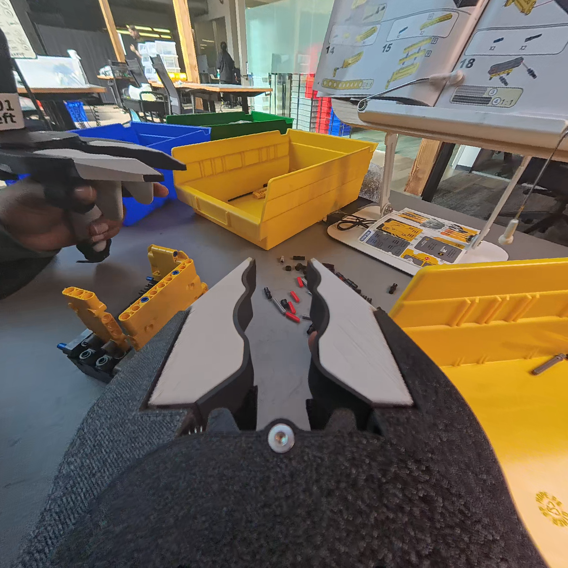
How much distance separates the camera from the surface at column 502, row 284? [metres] 0.158 metres.
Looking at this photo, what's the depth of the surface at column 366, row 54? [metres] 0.282 metres.
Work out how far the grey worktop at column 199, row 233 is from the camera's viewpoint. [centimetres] 37.4 centimetres.
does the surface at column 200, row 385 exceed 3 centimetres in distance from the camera Yes.
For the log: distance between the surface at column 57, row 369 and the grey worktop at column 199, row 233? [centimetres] 23.8 centimetres.
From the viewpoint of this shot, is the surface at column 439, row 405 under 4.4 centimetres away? No.
